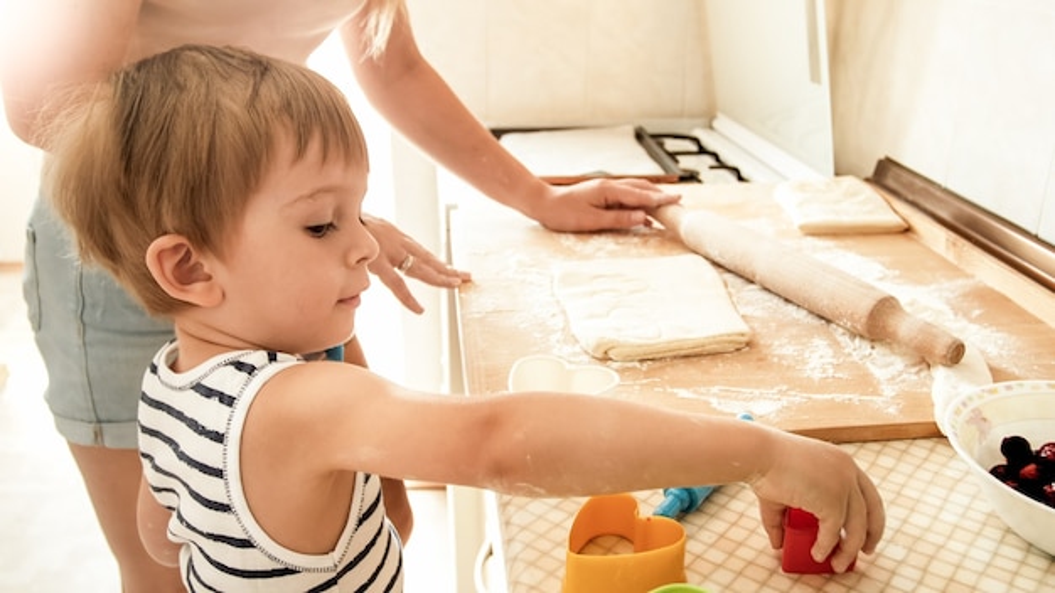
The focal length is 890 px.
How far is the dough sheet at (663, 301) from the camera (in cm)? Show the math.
Edges: (563, 313), (733, 304)
Real size: about 20.8 cm
Size in the image = sqrt((733 - 563)^2 + (313 - 304)^2) = 170 px
Depth = focal length * real size / size in the image = 890 * 20.8 / 170 = 108.9 cm
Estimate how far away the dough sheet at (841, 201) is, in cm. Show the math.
Edges: (774, 190), (908, 227)
Real size: about 21.9 cm
Size in the image = sqrt((908 - 774)^2 + (227 - 190)^2) = 139 px
Depth = focal length * real size / size in the image = 890 * 21.9 / 139 = 140.2 cm
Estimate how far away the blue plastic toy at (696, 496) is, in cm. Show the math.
Edges: (753, 417), (655, 516)
Real size: about 11.6 cm
Size in the image = sqrt((753 - 655)^2 + (516 - 417)^2) = 139 px
Depth = focal length * real size / size in the image = 890 * 11.6 / 139 = 74.3 cm
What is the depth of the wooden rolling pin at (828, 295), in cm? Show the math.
Edges: (653, 209), (963, 356)
Real size: about 42.2 cm
Size in the image = sqrt((963 - 653)^2 + (356 - 209)^2) = 343 px
Depth = focal length * real size / size in the image = 890 * 42.2 / 343 = 109.5 cm
